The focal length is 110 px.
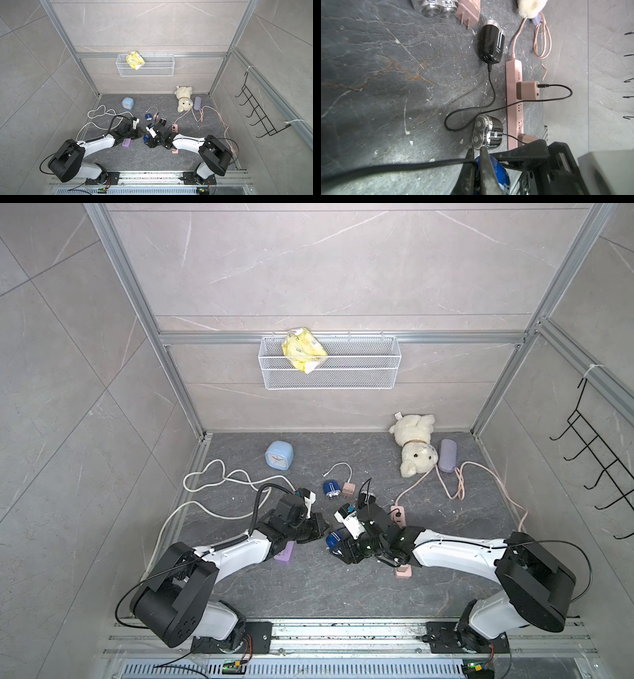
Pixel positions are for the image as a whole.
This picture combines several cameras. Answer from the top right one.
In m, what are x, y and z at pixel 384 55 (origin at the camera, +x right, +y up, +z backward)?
(-0.092, 0.035, -0.109)

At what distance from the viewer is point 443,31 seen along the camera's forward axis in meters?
0.157

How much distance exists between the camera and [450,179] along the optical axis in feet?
0.538

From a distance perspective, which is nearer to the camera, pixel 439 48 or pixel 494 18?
pixel 439 48

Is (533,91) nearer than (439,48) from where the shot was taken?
No

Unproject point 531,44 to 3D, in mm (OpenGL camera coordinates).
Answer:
(228, 192, -453)

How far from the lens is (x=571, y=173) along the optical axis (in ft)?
0.348

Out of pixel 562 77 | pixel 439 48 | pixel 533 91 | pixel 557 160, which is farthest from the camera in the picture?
pixel 562 77

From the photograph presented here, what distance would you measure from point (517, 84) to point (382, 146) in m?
0.260

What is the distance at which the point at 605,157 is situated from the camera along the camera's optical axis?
0.069 meters

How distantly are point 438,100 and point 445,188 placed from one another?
0.396 ft

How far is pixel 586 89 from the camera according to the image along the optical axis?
52.0cm

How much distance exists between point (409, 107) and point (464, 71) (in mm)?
96

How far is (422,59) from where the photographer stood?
135 millimetres

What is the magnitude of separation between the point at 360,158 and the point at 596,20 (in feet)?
2.645

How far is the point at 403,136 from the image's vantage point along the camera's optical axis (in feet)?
0.395

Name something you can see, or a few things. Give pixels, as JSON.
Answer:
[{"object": "thin black cable", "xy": [406, 166]}]

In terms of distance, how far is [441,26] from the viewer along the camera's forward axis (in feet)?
0.508
